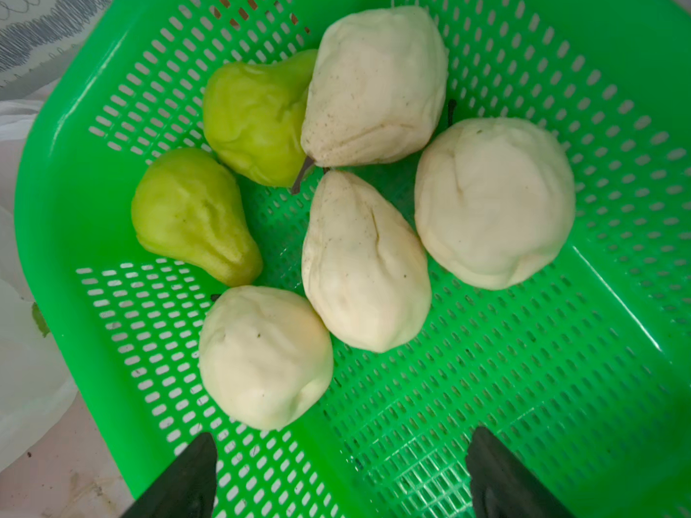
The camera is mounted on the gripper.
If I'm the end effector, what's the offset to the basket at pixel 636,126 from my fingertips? It needs 111 millimeters right, 75 millimeters up and 69 millimeters forward.
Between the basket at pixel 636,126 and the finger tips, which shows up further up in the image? In the image, the basket at pixel 636,126 appears further up.
